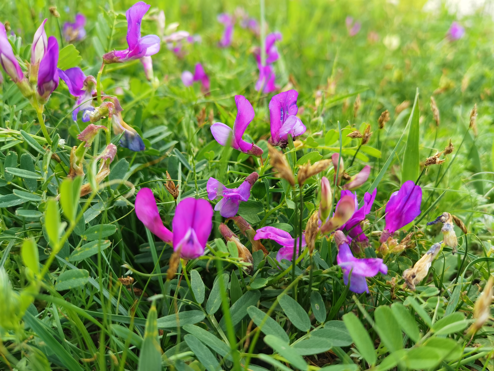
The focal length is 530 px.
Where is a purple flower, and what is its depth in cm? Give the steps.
Location: (48, 71)
Endpoints: (43, 103), (54, 36)
Apparent span = √((54 - 43)² + (103 - 36)²) = 68 px
Real span ≈ 2.1 cm
Distance = focal length × real span / apparent span = 530 × 2.1 / 68 = 16.4 cm
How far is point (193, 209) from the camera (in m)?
0.141
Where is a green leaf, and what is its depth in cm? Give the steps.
Location: (412, 146)
Endpoints: (409, 179), (417, 88)
Apparent span = √((417 - 409)² + (179 - 88)²) = 91 px
Real span ≈ 3.4 cm
Distance = focal length × real span / apparent span = 530 × 3.4 / 91 = 19.8 cm
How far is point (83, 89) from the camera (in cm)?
19.1
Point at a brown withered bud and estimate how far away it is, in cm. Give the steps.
Location: (421, 267)
Endpoints: (405, 286), (440, 242)
Apparent span = √((440 - 405)² + (286 - 242)²) = 56 px
Real span ≈ 1.6 cm
Distance = focal length × real span / apparent span = 530 × 1.6 / 56 = 15.1 cm
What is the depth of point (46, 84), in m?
0.163
